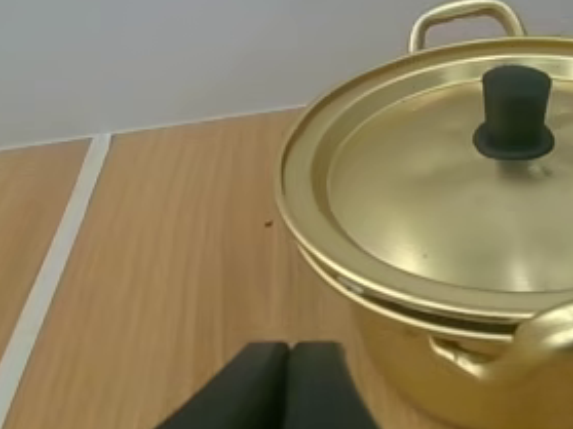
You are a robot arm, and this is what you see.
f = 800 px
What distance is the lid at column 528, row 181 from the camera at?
~25 centimeters.
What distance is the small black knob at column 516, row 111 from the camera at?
~25 centimeters.
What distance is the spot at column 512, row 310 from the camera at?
~21 centimeters.
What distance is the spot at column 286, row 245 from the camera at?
~38 centimeters.
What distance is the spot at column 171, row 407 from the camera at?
~31 centimeters.
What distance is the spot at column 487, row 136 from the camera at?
~27 centimeters.
